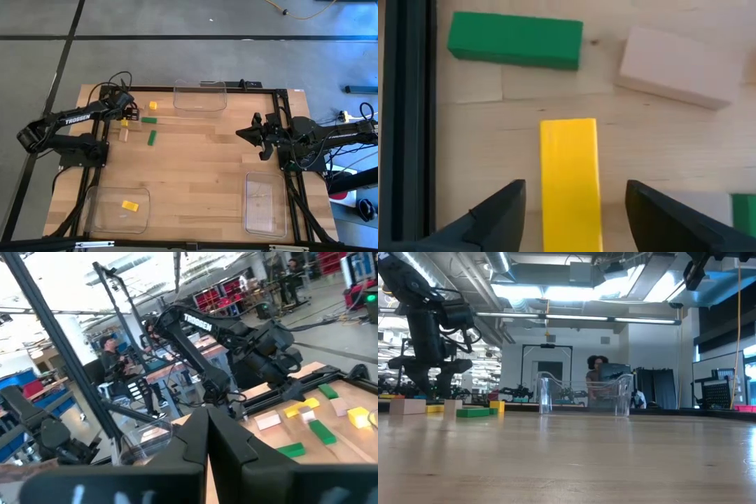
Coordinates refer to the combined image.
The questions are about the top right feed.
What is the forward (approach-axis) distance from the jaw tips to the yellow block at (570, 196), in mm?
26mm along the approach axis.
